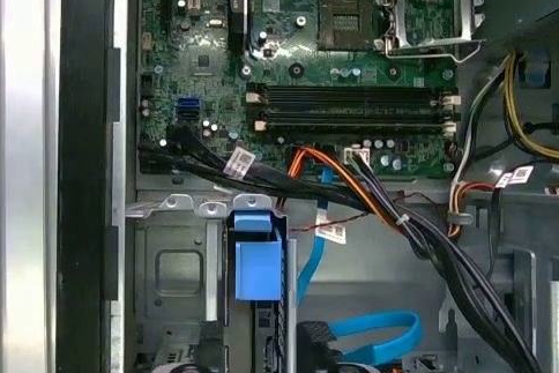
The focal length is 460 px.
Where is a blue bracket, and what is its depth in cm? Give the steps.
Position in the image: (260, 261)
Opposite edges: (258, 211), (258, 299)
Apparent size = 299 - 211 = 88 px
Physical size ≈ 3.9 cm
Depth = focal length · physical size / apparent size = 460 · 3.9 / 88 = 20.4 cm
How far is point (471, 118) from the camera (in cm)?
34.9
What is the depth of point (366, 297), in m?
0.37
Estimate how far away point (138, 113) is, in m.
0.35
